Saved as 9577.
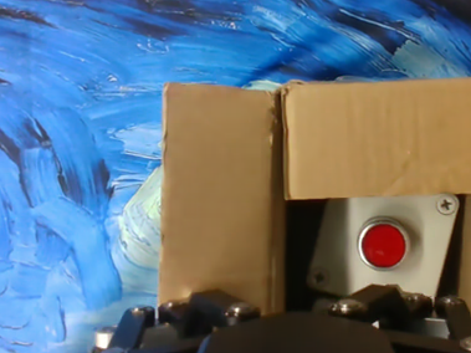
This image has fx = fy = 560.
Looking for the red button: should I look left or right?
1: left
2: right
2

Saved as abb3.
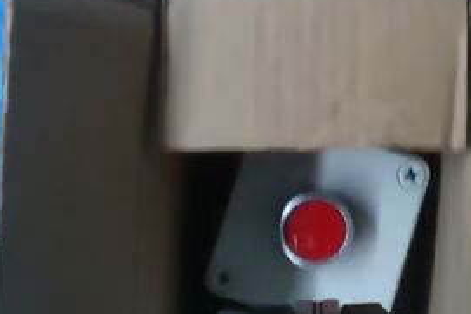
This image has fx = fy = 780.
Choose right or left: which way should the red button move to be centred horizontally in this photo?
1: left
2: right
1

